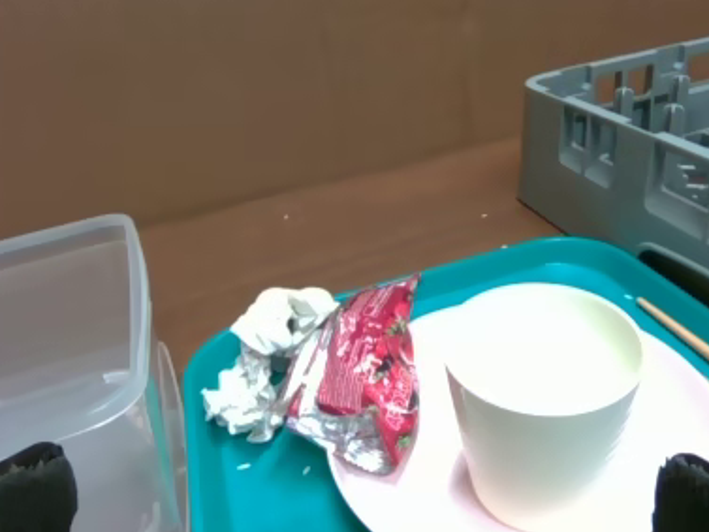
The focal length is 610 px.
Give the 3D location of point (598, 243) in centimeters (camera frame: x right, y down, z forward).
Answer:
(17.1, -1.6, 42.3)

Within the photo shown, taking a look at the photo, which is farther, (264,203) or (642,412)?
(264,203)

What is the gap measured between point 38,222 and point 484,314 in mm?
480

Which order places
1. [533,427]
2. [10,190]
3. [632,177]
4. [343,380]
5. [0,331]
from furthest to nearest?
[10,190] → [632,177] → [0,331] → [343,380] → [533,427]

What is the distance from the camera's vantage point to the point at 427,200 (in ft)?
1.862

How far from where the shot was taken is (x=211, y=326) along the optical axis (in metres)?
0.439

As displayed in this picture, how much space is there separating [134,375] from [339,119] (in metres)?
0.431

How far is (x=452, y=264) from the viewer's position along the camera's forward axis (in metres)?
0.427

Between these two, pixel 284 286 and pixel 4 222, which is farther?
pixel 4 222

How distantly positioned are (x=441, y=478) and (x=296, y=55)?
0.424 m

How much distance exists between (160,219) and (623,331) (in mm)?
481

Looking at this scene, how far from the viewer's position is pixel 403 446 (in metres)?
0.291

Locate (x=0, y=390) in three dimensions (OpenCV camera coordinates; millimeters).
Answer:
(-221, 78, 385)

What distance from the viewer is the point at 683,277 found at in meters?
0.369

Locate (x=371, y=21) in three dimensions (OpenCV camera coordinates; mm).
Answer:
(16, -234, 581)

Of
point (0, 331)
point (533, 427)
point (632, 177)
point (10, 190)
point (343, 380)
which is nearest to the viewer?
point (533, 427)

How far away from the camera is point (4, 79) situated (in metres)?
0.517

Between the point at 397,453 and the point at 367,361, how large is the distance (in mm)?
47

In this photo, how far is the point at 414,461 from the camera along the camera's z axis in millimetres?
297

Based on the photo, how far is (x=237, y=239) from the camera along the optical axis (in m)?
0.551

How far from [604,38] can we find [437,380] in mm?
499

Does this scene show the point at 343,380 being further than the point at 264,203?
No

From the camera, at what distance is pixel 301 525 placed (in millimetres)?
283
